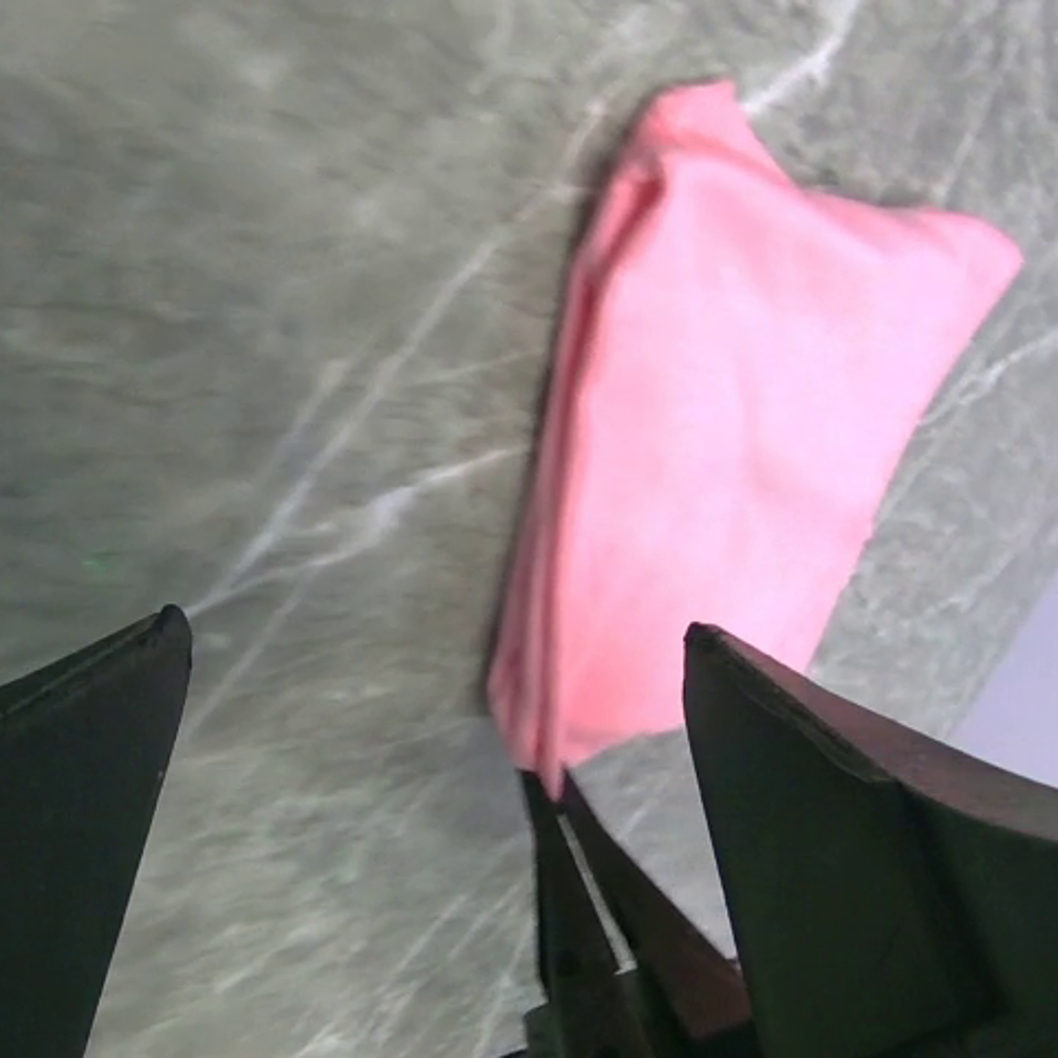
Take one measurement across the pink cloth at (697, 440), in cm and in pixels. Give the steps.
Actual size ≈ 19.8 cm
Edges: (524, 766), (829, 195)
Size in pixels = √((829 − 524)² + (766 − 195)²) = 647 px
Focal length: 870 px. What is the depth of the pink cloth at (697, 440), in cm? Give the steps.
Depth = focal length × actual size ÷ size in pixels = 870 × 19.8 ÷ 647 = 26.6 cm
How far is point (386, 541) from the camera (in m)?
0.239
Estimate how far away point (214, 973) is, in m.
0.275
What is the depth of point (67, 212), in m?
0.155
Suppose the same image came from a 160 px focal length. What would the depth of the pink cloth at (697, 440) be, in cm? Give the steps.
Depth = focal length × actual size ÷ size in pixels = 160 × 19.8 ÷ 647 = 4.9 cm
